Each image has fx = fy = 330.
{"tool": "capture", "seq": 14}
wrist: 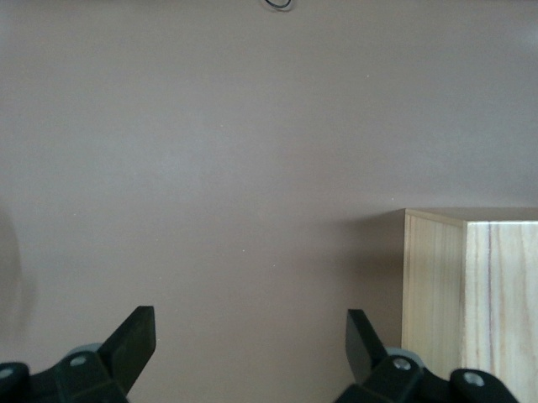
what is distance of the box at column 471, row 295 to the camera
Roughly 41.2 centimeters

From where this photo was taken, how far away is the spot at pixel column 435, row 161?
Roughly 61.1 centimeters

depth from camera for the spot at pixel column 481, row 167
Roughly 60.8 centimeters

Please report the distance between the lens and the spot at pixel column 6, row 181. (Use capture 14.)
Roughly 64.3 centimeters

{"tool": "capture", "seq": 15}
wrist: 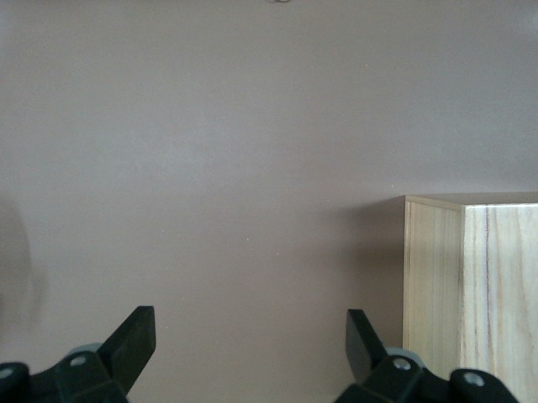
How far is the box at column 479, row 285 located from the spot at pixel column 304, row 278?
Roughly 31.0 centimeters

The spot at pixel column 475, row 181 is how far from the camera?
Roughly 62.3 centimeters

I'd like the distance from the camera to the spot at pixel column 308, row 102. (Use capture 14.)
Roughly 61.2 centimeters

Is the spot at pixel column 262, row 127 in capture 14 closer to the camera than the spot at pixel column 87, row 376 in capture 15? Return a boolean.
False

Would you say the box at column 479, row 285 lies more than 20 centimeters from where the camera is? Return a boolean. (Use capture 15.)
True

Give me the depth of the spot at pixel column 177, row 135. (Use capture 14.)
Roughly 62.5 centimeters

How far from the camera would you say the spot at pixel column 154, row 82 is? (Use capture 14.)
Roughly 62.0 centimeters

